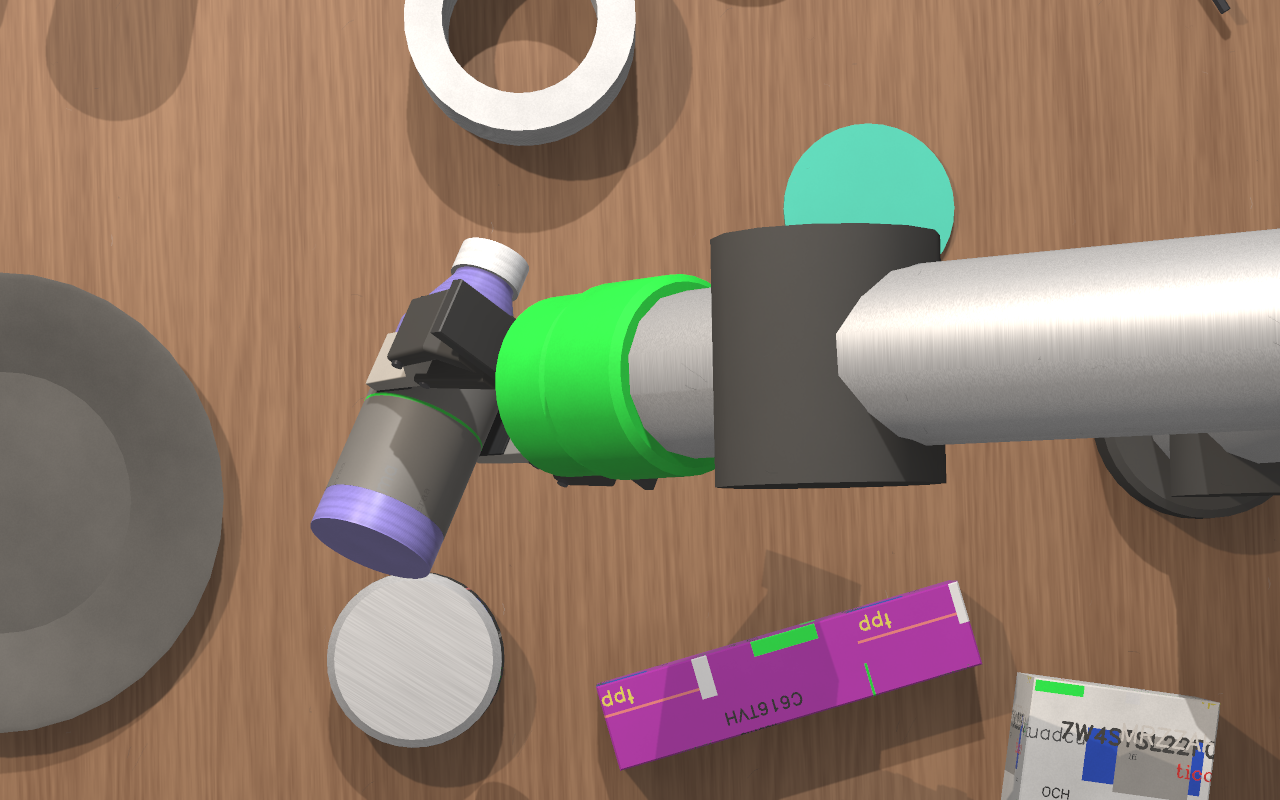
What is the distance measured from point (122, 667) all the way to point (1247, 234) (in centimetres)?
68.5

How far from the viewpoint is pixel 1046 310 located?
2.734 feet

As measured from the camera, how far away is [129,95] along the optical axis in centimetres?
134.1

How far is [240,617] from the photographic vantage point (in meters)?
1.326

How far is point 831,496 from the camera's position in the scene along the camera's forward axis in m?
1.331

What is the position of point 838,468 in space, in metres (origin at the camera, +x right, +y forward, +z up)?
(0.066, 0.880, -0.023)

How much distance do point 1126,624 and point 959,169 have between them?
0.242 meters

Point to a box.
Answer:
[788,674]

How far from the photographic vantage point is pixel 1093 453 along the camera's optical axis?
1332mm

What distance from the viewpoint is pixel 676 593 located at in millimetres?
1328

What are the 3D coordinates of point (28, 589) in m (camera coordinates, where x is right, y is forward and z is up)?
(-0.303, 1.323, -0.094)

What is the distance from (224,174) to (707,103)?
0.245 m

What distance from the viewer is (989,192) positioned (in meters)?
1.340

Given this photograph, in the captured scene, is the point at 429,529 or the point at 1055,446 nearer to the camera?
the point at 429,529

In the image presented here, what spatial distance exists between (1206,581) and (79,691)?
56.0 centimetres

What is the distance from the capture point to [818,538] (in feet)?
4.362

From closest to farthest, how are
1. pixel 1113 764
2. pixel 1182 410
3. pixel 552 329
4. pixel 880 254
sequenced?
pixel 1182 410 < pixel 880 254 < pixel 552 329 < pixel 1113 764
